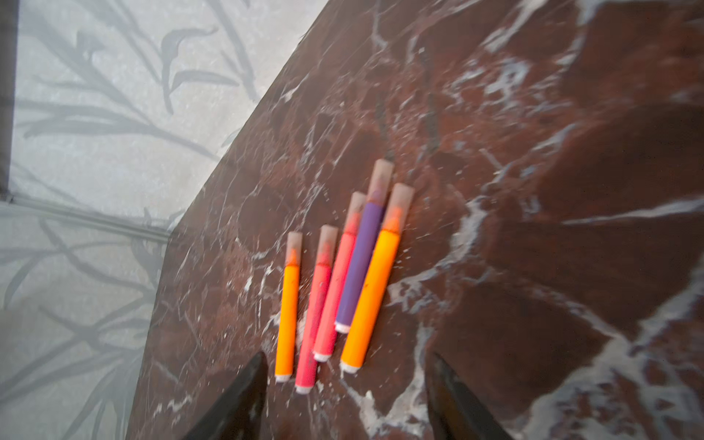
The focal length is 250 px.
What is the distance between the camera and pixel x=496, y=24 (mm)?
182 millimeters.
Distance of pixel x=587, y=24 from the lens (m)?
0.141 meters.
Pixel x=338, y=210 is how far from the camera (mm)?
251 millimeters.
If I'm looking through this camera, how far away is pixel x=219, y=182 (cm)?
57.3 centimeters.
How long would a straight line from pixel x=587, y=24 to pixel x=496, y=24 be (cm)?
5.8 centimeters.
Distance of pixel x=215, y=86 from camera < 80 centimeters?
Yes.
